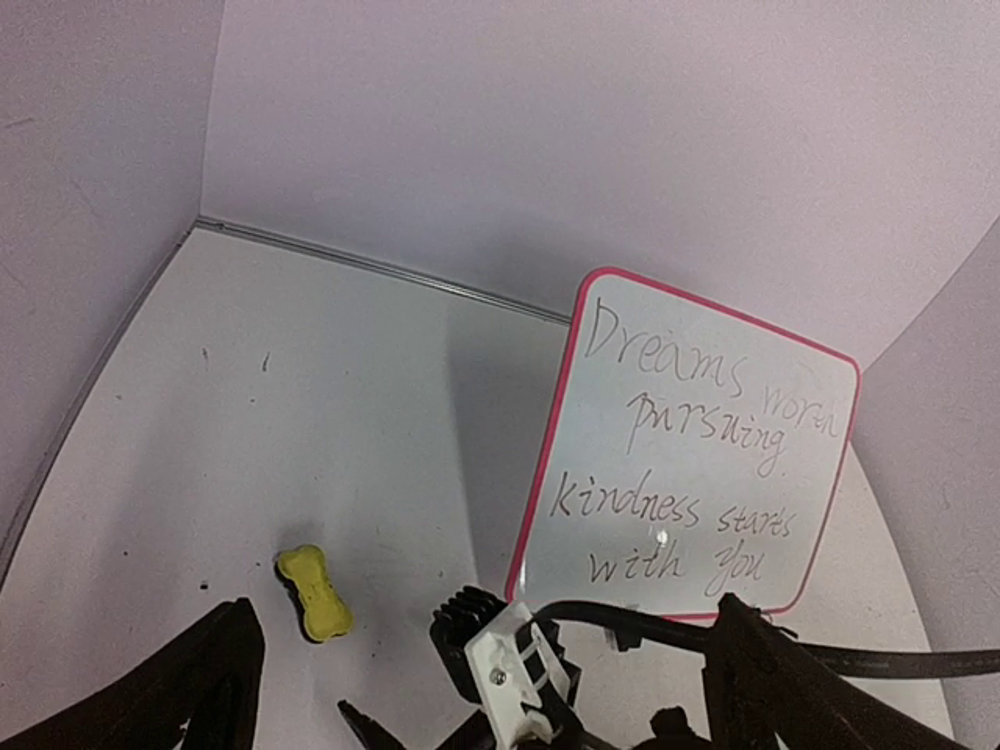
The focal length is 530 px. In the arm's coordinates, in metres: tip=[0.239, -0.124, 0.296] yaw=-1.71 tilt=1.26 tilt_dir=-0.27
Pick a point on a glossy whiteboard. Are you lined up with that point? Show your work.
Glossy whiteboard: pixel (699, 422)
Going straight down, the gripper lands at: (317, 732)
Error right in the picture ≈ 0.247 m
Error up in the picture ≈ 0.233 m
Picture right, in the arm's axes = (cos(yaw), sin(yaw)) = (cos(-1.71), sin(-1.71)) = (-0.139, -0.990)
Picture up, in the arm's axes = (-sin(yaw), cos(yaw)) = (0.990, -0.139)
Move = error right × picture right + error up × picture up = 0.247 × (-0.139, -0.990) + 0.233 × (0.990, -0.139) = (0.196, -0.277) m
New position = tip + move = (0.239, -0.124) + (0.196, -0.277) = (0.435, -0.401) m
Distance to move = √(0.196² + (-0.277)²) = 0.339 m
Lined up (within 0.02 m)? 0.339 ≥ 0.02, so no
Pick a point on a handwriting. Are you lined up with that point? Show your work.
Handwriting: pixel (744, 436)
Going straight down, the gripper lands at: (317, 732)
Error right in the picture ≈ 0.302 m
Error up in the picture ≈ 0.231 m
Picture right, in the arm's axes = (cos(yaw), sin(yaw)) = (cos(-1.71), sin(-1.71)) = (-0.139, -0.990)
Picture up, in the arm's axes = (-sin(yaw), cos(yaw)) = (0.990, -0.139)
Move = error right × picture right + error up × picture up = 0.302 × (-0.139, -0.990) + 0.231 × (0.990, -0.139) = (0.187, -0.331) m
New position = tip + move = (0.239, -0.124) + (0.187, -0.331) = (0.426, -0.455) m
Distance to move = √(0.187² + (-0.331)²) = 0.380 m
Lined up (within 0.02 m)? 0.380 ≥ 0.02, so no
